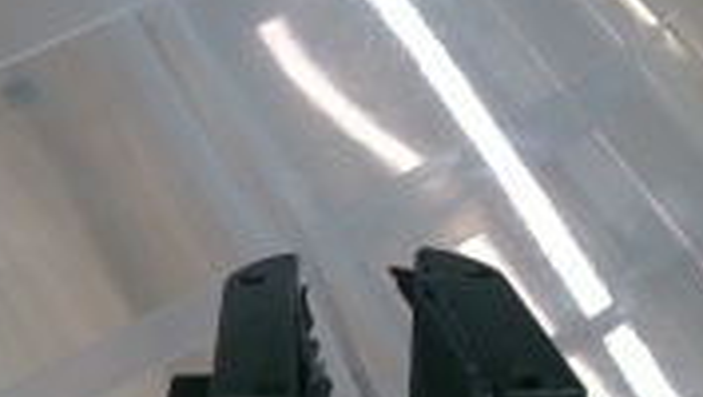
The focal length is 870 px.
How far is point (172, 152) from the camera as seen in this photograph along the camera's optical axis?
1.074ft

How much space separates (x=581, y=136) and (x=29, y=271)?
212mm

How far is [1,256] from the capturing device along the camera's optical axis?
0.304 m

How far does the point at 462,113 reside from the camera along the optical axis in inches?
13.40

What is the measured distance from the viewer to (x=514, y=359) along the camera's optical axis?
7.9 centimetres

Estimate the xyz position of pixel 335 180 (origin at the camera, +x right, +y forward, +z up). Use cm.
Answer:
(-0.7, 32.4, 0.6)

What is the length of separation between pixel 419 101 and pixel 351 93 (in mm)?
26

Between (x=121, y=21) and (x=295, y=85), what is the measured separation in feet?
0.258

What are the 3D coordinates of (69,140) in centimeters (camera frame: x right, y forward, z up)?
(-10.9, 32.7, 2.2)

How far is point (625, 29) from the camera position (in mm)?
363

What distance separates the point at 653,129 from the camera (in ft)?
1.123

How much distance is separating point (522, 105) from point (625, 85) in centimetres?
4.2

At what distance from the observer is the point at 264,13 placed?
1.172ft

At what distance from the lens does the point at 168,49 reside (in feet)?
1.143

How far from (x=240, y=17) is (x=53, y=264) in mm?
126

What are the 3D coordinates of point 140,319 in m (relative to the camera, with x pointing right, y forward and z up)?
(-0.074, 0.297, -0.043)

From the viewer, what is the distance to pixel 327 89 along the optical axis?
1.121ft
